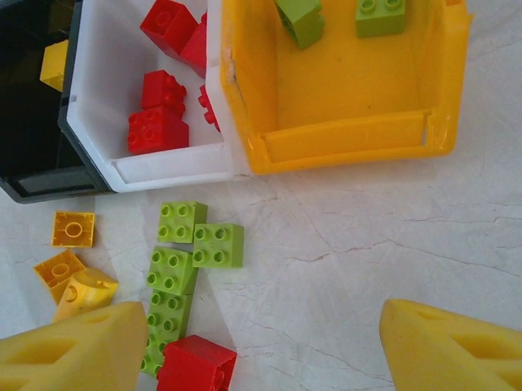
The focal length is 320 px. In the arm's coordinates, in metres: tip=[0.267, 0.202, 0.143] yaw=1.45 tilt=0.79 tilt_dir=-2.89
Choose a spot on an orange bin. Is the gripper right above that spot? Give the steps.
Orange bin: at (343, 138)
Spot straight below the gripper: (331, 296)
Offset right in the picture ≈ 0.020 m
Offset up in the picture ≈ 0.090 m
Picture right, in the arm's axes = (cos(yaw), sin(yaw)) = (cos(1.45), sin(1.45)) = (0.121, 0.993)
Picture up, in the arm's axes = (-sin(yaw), cos(yaw)) = (-0.993, 0.121)
Move = offset right × picture right + offset up × picture up = 0.020 × (0.121, 0.993) + 0.090 × (-0.993, 0.121) = (-0.087, 0.031) m
Target = tip + move = (0.267, 0.202) + (-0.087, 0.031) = (0.180, 0.233) m
Length of the move = √((-0.087)² + 0.031²) = 0.092 m
Lined up (within 0.02 m)? 0.092 ≥ 0.02, so no
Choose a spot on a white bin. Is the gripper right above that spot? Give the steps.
White bin: at (162, 168)
Spot straight below the gripper: (331, 296)
Offset right in the picture ≈ -0.109 m
Offset up in the picture ≈ 0.092 m
Picture right, in the arm's axes = (cos(yaw), sin(yaw)) = (cos(1.45), sin(1.45)) = (0.121, 0.993)
Picture up, in the arm's axes = (-sin(yaw), cos(yaw)) = (-0.993, 0.121)
Move = offset right × picture right + offset up × picture up = -0.109 × (0.121, 0.993) + 0.092 × (-0.993, 0.121) = (-0.105, -0.097) m
Target = tip + move = (0.267, 0.202) + (-0.105, -0.097) = (0.162, 0.105) m
Length of the move = √((-0.105)² + (-0.097)²) = 0.143 m
Lined up (within 0.02 m)? 0.143 ≥ 0.02, so no
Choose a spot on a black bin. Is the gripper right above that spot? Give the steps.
Black bin: at (40, 183)
Spot straight below the gripper: (331, 296)
Offset right in the picture ≈ -0.241 m
Offset up in the picture ≈ 0.096 m
Picture right, in the arm's axes = (cos(yaw), sin(yaw)) = (cos(1.45), sin(1.45)) = (0.121, 0.993)
Picture up, in the arm's axes = (-sin(yaw), cos(yaw)) = (-0.993, 0.121)
Move = offset right × picture right + offset up × picture up = -0.241 × (0.121, 0.993) + 0.096 × (-0.993, 0.121) = (-0.124, -0.228) m
Target = tip + move = (0.267, 0.202) + (-0.124, -0.228) = (0.143, -0.026) m
Length of the move = √((-0.124)² + (-0.228)²) = 0.260 m
Lined up (within 0.02 m)? 0.260 ≥ 0.02, so no
